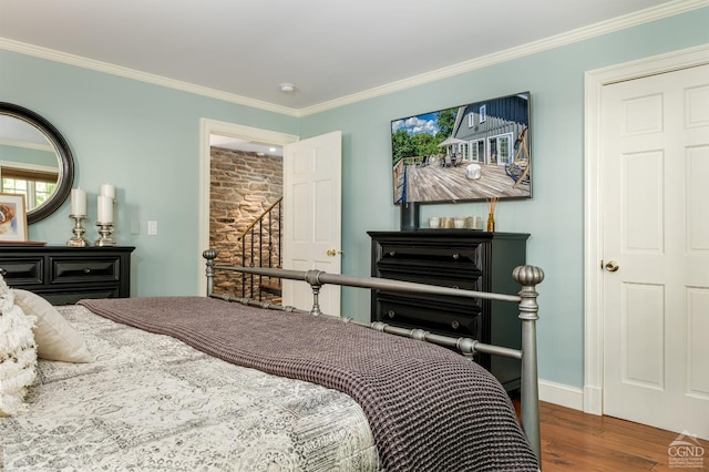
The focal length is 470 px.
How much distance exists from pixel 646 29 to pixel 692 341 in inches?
70.9

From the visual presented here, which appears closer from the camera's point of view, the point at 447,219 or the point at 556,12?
the point at 556,12

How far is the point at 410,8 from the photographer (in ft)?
8.89

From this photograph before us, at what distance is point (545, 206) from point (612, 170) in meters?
0.45

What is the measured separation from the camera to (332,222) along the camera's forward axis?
4211 mm

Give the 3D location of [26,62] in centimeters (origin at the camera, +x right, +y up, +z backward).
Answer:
(-231, 122, -329)

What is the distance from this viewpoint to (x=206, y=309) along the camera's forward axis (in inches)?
79.0

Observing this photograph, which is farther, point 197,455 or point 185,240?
point 185,240

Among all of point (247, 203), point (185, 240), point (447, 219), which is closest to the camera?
point (447, 219)

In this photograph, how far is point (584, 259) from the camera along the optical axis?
2.94m

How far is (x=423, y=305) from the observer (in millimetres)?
3115

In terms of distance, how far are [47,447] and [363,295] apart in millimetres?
3571

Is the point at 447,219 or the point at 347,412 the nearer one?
the point at 347,412

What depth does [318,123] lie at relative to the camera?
186 inches

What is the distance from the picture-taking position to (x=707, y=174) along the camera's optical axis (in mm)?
2514

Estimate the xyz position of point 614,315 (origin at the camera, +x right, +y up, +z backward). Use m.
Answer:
(1.57, -0.48, -2.83)

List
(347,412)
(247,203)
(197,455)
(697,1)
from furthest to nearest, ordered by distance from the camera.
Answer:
(247,203) > (697,1) > (347,412) > (197,455)

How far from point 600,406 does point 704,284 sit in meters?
0.93

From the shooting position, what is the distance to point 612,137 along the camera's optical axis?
112 inches

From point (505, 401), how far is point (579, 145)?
229 cm

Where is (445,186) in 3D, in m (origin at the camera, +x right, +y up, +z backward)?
(0.70, 0.38, -3.57)

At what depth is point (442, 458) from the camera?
969 mm

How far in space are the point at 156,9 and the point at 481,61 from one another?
7.24 feet
